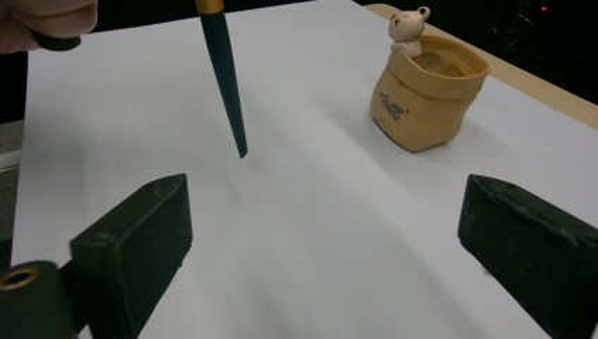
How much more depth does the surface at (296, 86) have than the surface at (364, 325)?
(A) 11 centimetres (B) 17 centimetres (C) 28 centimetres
B
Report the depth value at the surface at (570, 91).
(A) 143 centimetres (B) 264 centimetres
A
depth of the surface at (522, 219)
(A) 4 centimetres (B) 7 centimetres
B
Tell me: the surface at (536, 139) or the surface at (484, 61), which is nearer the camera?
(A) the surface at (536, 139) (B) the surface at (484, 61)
B
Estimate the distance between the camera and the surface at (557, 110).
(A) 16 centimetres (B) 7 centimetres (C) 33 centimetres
C
